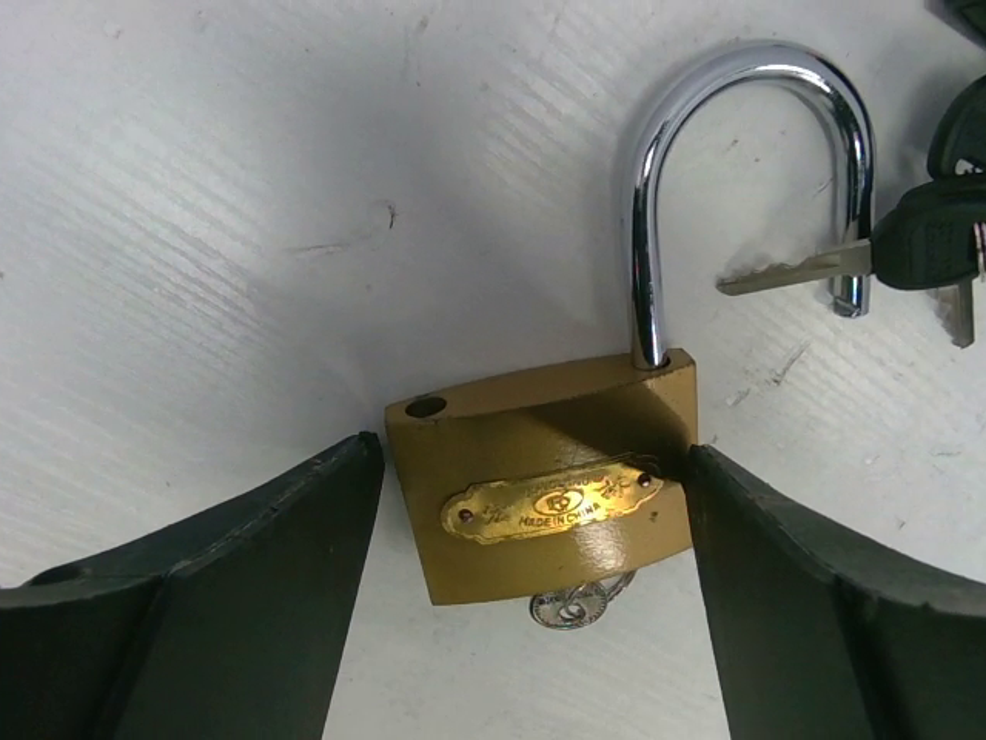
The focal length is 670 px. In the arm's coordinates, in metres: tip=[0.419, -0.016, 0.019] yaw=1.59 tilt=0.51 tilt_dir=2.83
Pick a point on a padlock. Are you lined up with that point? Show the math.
Padlock: pixel (539, 450)
Spot straight below the gripper: (529, 454)
Error right in the image ≈ 0.001 m
Error up in the image ≈ 0.004 m
Image right, in the arm's axes = (cos(yaw), sin(yaw)) = (cos(1.59), sin(1.59)) = (-0.019, 1.000)
Image up, in the arm's axes = (-sin(yaw), cos(yaw)) = (-1.000, -0.019)
Move = error right · image right + error up · image up = 0.001 · (-0.019, 1.000) + 0.004 · (-1.000, -0.019) = (-0.004, 0.001) m
New position = tip + move = (0.419, -0.016) + (-0.004, 0.001) = (0.415, -0.015) m
Distance to move = √((-0.004)² + 0.001²) = 0.004 m
Lined up (within 0.02 m)? 0.004 < 0.02, so yes
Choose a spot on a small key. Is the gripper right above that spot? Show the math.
Small key: pixel (948, 232)
Spot straight below the gripper: (529, 454)
Error right in the image ≈ 0.080 m
Error up in the image ≈ 0.050 m
Image right, in the arm's axes = (cos(yaw), sin(yaw)) = (cos(1.59), sin(1.59)) = (-0.019, 1.000)
Image up, in the arm's axes = (-sin(yaw), cos(yaw)) = (-1.000, -0.019)
Move = error right · image right + error up · image up = 0.080 · (-0.019, 1.000) + 0.050 · (-1.000, -0.019) = (-0.052, 0.079) m
New position = tip + move = (0.419, -0.016) + (-0.052, 0.079) = (0.367, 0.063) m
Distance to move = √((-0.052)² + 0.079²) = 0.095 m
Lined up (within 0.02 m)? 0.095 ≥ 0.02, so no
